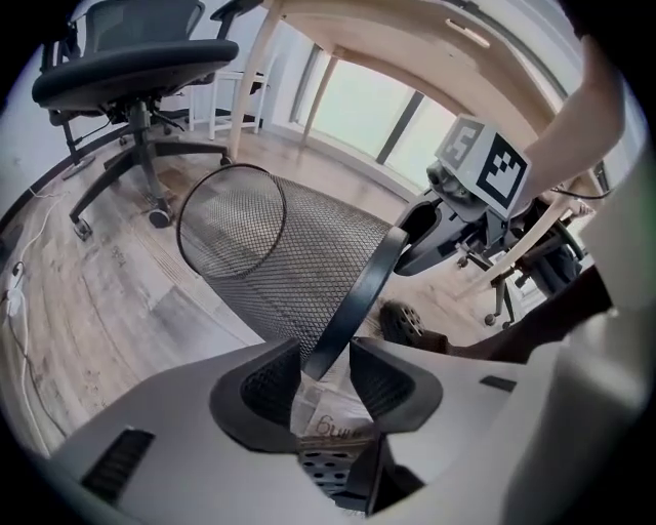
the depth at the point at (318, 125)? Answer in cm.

114.7 cm from the camera.

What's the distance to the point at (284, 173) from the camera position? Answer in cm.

66.8 cm.

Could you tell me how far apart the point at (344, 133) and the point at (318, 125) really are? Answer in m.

It's about 0.267 m.

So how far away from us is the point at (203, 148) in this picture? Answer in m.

Approximately 0.427 m.

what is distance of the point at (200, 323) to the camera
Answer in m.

0.245 m, roughly.

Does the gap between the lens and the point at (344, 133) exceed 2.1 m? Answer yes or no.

no

